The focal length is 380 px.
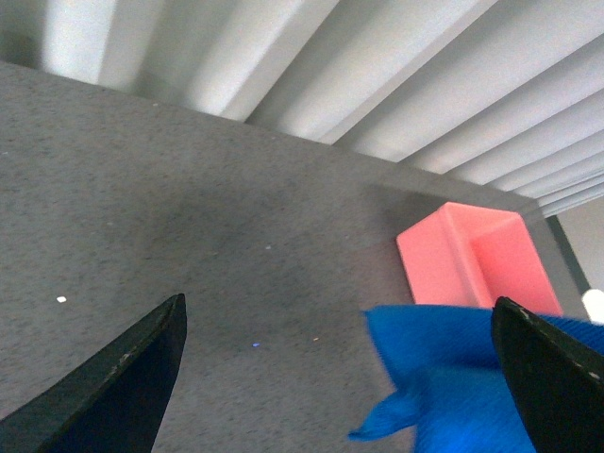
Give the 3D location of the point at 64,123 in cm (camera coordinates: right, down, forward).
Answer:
(-23.4, -10.7, 36.8)

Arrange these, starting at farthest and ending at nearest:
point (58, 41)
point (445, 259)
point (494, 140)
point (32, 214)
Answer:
point (494, 140) > point (445, 259) > point (58, 41) > point (32, 214)

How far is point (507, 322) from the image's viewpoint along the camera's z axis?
0.306 ft

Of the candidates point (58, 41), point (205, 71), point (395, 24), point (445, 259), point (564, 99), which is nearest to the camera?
point (58, 41)

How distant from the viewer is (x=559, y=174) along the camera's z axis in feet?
3.090

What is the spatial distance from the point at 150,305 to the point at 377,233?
35.4cm

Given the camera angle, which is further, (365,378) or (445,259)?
(445,259)

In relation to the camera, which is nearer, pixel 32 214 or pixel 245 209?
pixel 32 214

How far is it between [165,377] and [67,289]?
27.5 centimetres

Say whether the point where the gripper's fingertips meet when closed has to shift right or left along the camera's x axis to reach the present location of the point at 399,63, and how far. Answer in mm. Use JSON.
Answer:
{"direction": "right", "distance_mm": 106}

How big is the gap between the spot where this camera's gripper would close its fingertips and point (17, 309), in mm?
292

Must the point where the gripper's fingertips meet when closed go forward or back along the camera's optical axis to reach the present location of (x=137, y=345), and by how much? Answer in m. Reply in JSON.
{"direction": "back", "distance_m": 0.025}

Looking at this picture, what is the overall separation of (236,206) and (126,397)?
0.383 m

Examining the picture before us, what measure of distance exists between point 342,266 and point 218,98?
0.266 meters

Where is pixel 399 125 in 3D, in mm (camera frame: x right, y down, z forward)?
(159, -173, 613)

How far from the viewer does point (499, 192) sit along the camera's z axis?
950 mm

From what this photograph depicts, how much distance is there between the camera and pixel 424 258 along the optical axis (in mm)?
542

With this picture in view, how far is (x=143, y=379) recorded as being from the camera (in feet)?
0.256

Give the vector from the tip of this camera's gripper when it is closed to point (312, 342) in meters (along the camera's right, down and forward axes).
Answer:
(0.004, 0.104, 0.330)

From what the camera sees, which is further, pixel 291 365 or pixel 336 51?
pixel 336 51

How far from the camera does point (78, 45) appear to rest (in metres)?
0.357

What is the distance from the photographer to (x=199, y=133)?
1.519 ft

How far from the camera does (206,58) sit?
43.1 centimetres

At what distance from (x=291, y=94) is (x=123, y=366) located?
0.505 meters

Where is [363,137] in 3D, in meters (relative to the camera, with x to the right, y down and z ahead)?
(0.106, -0.162, 0.645)

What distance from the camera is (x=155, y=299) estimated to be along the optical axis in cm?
34.7

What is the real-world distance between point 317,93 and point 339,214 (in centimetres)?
17.0
